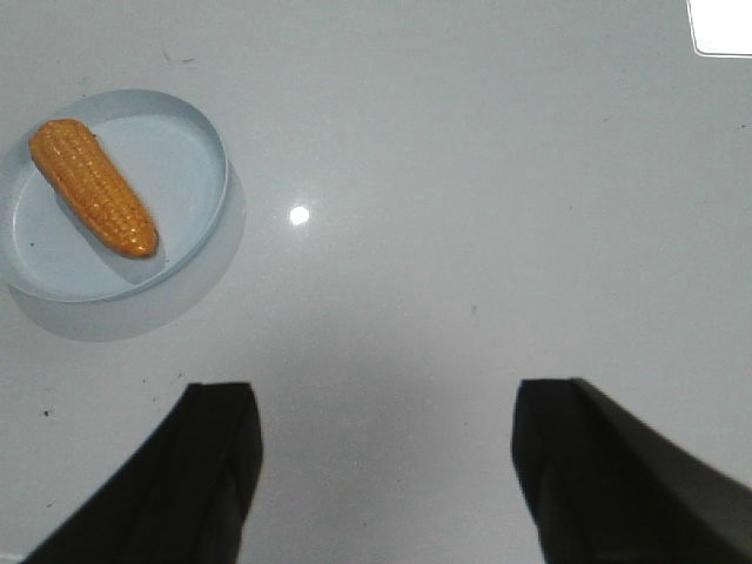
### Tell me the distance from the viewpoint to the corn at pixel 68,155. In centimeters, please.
Around 41.7 cm.

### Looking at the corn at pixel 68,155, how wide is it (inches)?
About 1.5 in, judging by the image.

